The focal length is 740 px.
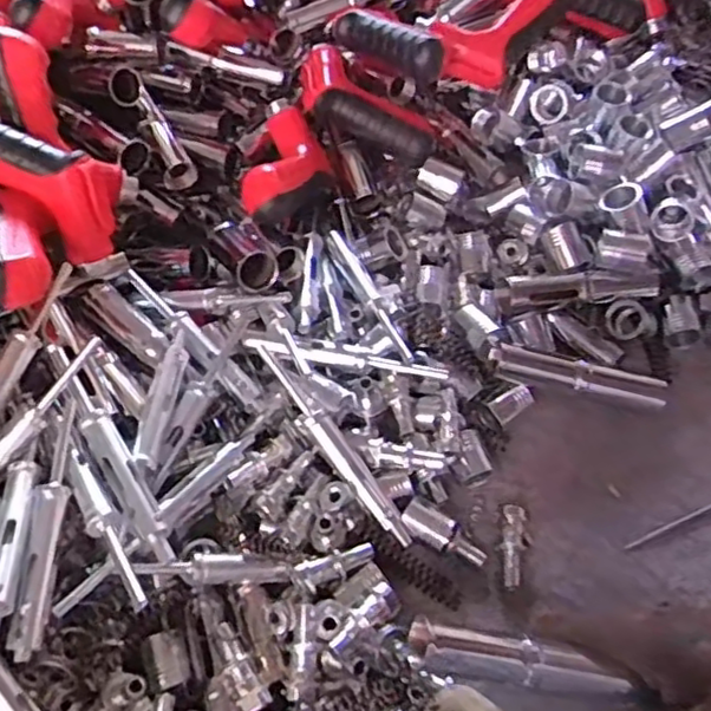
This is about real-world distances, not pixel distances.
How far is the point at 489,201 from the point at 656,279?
0.145 m

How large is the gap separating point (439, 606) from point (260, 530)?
4.95 inches

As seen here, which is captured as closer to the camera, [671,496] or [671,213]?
[671,496]

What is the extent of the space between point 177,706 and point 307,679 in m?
0.075

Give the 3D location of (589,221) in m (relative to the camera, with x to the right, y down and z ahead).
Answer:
(0.177, -0.101, 0.561)

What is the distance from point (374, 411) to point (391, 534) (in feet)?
0.294

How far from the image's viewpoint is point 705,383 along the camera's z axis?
1.801 feet

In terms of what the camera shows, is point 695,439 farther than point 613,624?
Yes

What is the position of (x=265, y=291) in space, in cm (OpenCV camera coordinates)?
(-6.4, -4.6, 52.6)

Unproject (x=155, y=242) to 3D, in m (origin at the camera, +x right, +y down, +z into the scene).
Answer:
(-0.163, -0.092, 0.605)

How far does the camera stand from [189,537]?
0.474 meters

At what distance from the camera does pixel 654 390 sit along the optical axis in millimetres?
526

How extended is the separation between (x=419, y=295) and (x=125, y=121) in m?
0.292

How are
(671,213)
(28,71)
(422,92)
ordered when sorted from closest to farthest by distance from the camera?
(28,71), (671,213), (422,92)

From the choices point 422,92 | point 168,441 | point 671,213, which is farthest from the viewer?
point 422,92

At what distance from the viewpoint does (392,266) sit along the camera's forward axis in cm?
59.8

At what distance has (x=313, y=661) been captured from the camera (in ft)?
1.413

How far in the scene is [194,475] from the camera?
471 mm

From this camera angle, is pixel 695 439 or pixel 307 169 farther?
pixel 307 169

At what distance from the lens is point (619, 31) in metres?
0.675

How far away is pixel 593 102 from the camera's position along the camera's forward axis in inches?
23.73

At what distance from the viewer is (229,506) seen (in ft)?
1.630

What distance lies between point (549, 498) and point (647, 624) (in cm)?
11.9
